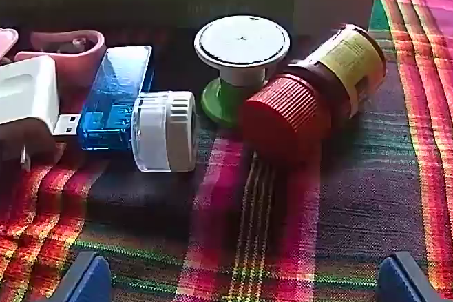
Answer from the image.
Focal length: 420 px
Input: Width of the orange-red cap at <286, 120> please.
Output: 0.028 metres
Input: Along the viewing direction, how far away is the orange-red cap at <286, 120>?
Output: 0.129 metres
